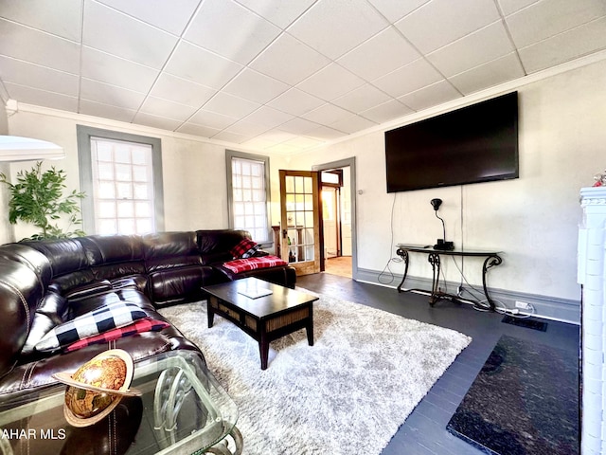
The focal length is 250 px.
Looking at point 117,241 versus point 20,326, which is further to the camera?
point 117,241

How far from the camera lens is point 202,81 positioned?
260 centimetres

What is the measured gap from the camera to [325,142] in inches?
193

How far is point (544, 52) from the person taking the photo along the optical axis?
2303mm

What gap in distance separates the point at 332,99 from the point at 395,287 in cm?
294

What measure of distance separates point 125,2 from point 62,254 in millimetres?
2477

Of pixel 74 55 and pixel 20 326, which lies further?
pixel 74 55

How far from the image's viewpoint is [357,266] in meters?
4.56

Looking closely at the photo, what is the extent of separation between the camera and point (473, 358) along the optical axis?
200 centimetres

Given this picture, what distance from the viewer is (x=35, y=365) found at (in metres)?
1.13

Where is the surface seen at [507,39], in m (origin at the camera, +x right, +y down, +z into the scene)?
(1.75, -1.60, 2.11)

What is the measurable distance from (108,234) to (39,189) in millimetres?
840

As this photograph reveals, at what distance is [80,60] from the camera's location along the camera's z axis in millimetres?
2176

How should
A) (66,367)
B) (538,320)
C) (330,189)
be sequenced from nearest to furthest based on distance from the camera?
(66,367), (538,320), (330,189)

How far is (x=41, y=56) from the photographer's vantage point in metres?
2.11

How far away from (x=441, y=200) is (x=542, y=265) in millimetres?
1270

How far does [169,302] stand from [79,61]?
2.69 m

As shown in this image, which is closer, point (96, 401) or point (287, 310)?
point (96, 401)

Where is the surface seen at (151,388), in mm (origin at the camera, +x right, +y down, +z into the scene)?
(-690, 728, 1122)

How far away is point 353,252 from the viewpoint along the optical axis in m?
4.57

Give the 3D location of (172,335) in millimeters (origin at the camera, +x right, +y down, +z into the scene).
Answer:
(-802, 662, 1522)

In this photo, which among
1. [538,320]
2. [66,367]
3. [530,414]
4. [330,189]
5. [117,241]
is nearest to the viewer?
[66,367]

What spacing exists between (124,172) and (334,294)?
3763 millimetres
